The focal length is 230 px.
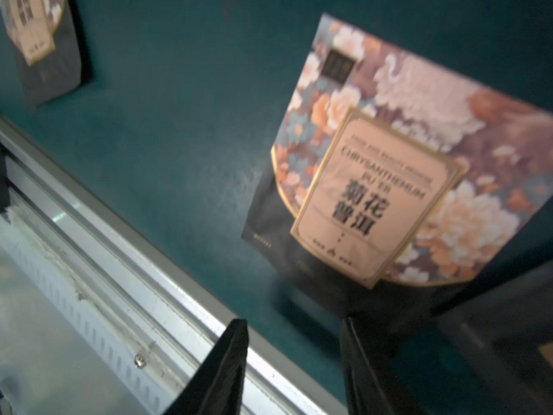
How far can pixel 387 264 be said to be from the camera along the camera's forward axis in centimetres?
8.6

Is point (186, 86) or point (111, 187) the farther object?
point (111, 187)

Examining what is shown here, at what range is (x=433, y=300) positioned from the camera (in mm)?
81

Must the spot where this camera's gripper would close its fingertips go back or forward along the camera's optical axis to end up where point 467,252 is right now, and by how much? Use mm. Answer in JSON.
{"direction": "back", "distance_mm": 23}

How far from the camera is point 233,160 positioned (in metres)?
0.109

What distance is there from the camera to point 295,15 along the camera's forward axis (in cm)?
8.2

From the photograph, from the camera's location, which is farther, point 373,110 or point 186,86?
point 186,86

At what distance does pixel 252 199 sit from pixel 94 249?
0.149 m

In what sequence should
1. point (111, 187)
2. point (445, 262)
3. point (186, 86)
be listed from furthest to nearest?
point (111, 187), point (186, 86), point (445, 262)

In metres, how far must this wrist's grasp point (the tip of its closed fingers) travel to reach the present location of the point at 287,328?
0.021

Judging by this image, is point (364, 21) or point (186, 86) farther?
point (186, 86)

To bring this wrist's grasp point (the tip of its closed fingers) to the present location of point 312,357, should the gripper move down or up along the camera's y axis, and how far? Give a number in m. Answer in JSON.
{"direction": "down", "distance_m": 0.019}

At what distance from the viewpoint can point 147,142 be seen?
0.435ft

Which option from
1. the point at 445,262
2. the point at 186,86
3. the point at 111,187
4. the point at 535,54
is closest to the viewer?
the point at 535,54

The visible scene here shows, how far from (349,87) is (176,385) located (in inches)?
7.74

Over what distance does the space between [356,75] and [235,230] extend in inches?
3.19

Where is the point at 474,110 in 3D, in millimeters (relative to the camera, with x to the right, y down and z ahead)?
(58, -26, 64)

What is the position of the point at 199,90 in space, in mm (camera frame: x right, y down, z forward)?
(-36, -51, 109)

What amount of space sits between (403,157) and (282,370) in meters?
0.112

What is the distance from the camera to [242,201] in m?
0.111

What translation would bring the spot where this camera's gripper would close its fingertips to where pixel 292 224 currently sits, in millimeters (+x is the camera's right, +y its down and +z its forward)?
(2, -42, 5)

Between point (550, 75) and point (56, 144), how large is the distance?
0.264 metres

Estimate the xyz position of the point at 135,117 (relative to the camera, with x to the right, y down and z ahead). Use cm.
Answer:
(-7.9, -4.7, 13.3)

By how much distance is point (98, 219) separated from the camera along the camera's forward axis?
6.65 inches

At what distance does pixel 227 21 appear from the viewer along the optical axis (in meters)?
0.095

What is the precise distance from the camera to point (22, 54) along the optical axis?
0.544ft

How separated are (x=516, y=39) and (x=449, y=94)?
0.018 m
